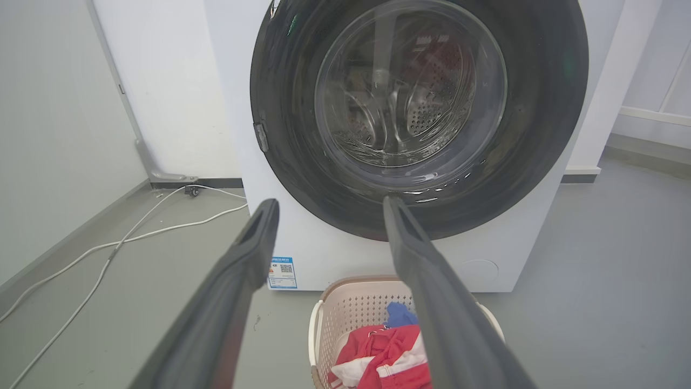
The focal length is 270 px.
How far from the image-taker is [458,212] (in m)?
0.47

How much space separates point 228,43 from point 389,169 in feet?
1.16

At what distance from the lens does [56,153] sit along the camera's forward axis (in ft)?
2.58

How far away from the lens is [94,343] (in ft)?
1.96

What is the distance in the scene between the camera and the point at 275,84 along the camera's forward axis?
399mm

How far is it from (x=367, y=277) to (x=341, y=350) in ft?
0.50

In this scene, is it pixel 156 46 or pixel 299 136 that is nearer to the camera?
pixel 299 136

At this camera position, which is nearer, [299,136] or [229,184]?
[299,136]

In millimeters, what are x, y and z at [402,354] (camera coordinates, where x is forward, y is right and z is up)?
(446, 102, -284)

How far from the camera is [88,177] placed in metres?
0.90

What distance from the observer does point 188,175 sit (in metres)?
1.21

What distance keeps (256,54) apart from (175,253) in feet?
2.51

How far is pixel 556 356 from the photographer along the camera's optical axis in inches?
21.01

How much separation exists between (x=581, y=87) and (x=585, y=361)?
0.56 meters

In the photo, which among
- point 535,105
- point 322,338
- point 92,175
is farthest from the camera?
point 92,175

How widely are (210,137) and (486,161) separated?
1.06 meters

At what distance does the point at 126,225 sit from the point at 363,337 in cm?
101.7

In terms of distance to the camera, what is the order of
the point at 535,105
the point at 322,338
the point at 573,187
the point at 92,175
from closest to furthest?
the point at 535,105 → the point at 322,338 → the point at 92,175 → the point at 573,187

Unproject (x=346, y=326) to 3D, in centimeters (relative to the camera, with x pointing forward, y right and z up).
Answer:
(58.2, 0.9, -30.6)

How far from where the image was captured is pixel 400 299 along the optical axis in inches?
22.38

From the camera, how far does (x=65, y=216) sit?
0.81 meters

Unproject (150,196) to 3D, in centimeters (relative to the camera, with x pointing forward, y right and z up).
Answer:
(119.1, -87.8, -4.3)

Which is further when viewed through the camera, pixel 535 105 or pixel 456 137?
pixel 456 137
